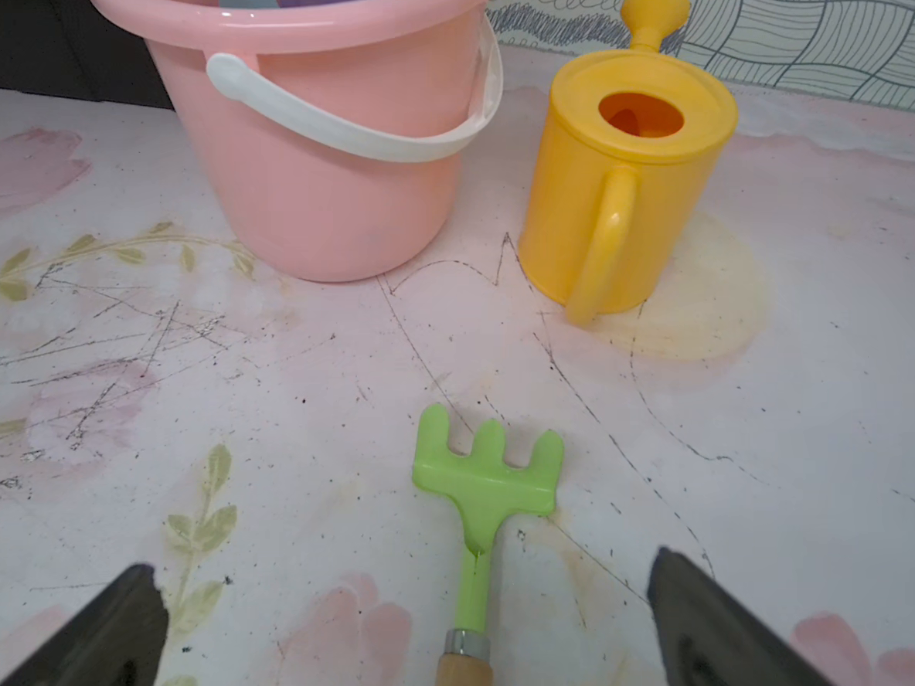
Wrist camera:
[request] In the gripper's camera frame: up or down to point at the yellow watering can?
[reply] up
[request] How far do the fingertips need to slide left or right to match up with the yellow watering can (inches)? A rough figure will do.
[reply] right by 5
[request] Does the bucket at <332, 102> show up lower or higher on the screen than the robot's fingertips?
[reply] Higher
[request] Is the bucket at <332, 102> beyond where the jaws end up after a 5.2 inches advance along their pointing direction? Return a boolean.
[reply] True
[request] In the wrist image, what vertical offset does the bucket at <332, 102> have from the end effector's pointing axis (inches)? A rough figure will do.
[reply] up by 2
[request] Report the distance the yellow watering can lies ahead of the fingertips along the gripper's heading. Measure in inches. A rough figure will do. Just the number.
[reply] 9
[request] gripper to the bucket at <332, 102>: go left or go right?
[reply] left
